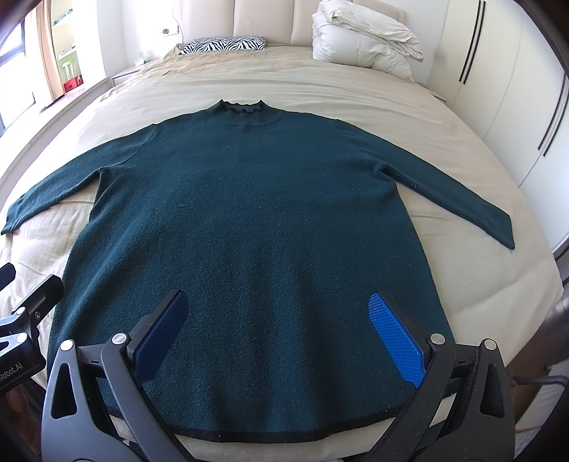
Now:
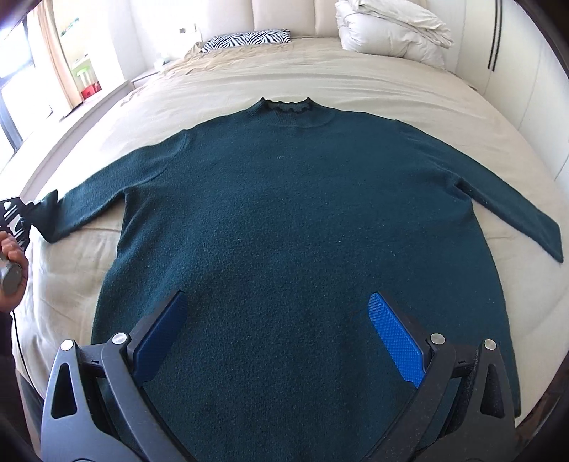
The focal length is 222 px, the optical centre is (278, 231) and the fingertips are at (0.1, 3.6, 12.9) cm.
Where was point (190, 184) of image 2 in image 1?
[152, 168]
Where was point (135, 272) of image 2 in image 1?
[102, 231]
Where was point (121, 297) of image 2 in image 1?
[89, 251]
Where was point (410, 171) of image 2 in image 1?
[337, 159]
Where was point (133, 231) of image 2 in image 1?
[103, 202]
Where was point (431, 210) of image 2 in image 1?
[350, 188]
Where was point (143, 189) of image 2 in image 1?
[115, 170]
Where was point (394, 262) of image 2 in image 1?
[305, 225]
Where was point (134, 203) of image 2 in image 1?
[107, 180]
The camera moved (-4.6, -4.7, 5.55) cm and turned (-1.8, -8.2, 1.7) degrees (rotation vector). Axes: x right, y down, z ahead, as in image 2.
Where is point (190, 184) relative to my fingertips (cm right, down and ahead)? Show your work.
In image 1: (152, 168)
Lens distortion: too large to triangulate
Depth ≈ 28.4 cm
Right of the camera ≈ -12.0 cm
Down from the camera ≈ -6.4 cm
From the fingertips = (right, down, depth) - fingertips = (-12.0, -6.4, 28.4) - (0.1, 3.6, 12.9) = (-12.1, -10.0, 15.5) cm
Would closing now pinch that exact spot? no
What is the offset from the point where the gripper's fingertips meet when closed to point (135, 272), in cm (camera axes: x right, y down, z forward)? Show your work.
In image 1: (102, 231)
Lens distortion: too large to triangulate
Depth ≈ 20.8 cm
Right of the camera ≈ -15.9 cm
Down from the camera ≈ 4.5 cm
From the fingertips = (right, down, depth) - fingertips = (-15.9, 4.5, 20.8) - (0.1, 3.6, 12.9) = (-16.0, 0.9, 7.9) cm
Would closing now pinch that exact spot? no
